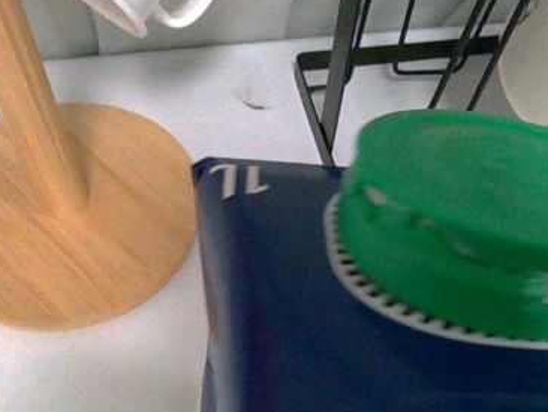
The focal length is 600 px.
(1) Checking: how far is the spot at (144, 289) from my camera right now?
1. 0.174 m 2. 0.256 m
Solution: 2
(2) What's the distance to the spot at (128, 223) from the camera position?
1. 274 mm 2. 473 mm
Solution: 1
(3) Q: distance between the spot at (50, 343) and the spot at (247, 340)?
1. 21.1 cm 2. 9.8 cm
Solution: 1
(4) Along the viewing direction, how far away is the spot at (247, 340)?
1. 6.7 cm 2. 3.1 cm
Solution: 1
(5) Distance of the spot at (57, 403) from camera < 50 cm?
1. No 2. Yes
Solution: 2
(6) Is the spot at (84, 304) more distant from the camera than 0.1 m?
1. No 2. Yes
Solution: 2
